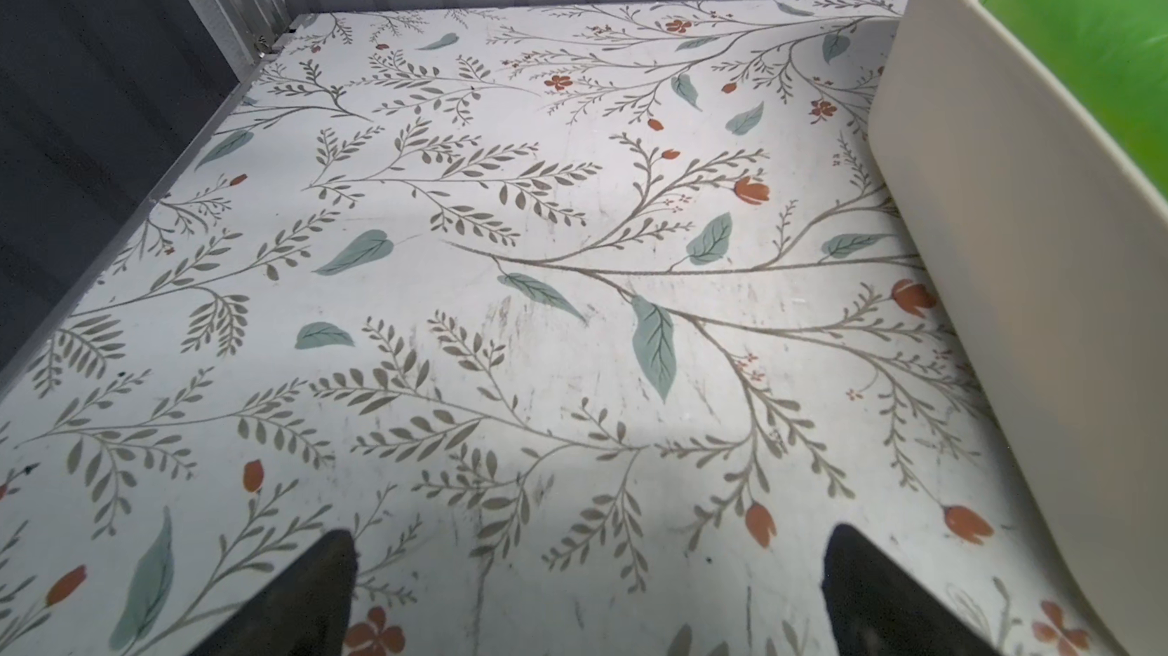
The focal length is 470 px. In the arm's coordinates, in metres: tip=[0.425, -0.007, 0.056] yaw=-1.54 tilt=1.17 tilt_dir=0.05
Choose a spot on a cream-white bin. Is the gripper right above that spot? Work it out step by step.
Cream-white bin: at (1108, 326)
Where the gripper would land: (593, 589)
Gap right in the image ≈ 0.115 m
Gap up in the image ≈ 0.035 m
Image right, in the arm's axes = (cos(yaw), sin(yaw)) = (cos(-1.54), sin(-1.54)) = (0.031, -1.000)
Image up, in the arm's axes = (-sin(yaw), cos(yaw)) = (1.000, 0.031)
Move = gap right × image right + gap up × image up = 0.115 × (0.031, -1.000) + 0.035 × (1.000, 0.031) = (0.039, -0.114) m
Target = tip + move = (0.425, -0.007) + (0.039, -0.114) = (0.464, -0.121) m
Length of the move = √(0.039² + (-0.114)²) = 0.120 m
Lined up (within 0.02 m)? 0.120 ≥ 0.02, so no
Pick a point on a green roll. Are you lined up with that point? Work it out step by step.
Green roll: at (1108, 26)
Where the gripper would land: (593, 589)
Gap right in the image ≈ 0.153 m
Gap up in the image ≈ 0.116 m
Image right, in the arm's axes = (cos(yaw), sin(yaw)) = (cos(-1.54), sin(-1.54)) = (0.031, -1.000)
Image up, in the arm's axes = (-sin(yaw), cos(yaw)) = (1.000, 0.031)
Move = gap right × image right + gap up × image up = 0.153 × (0.031, -1.000) + 0.116 × (1.000, 0.031) = (0.121, -0.149) m
Target = tip + move = (0.425, -0.007) + (0.121, -0.149) = (0.546, -0.156) m
Length of the move = √(0.121² + (-0.149)²) = 0.192 m
Lined up (within 0.02 m)? 0.192 ≥ 0.02, so no
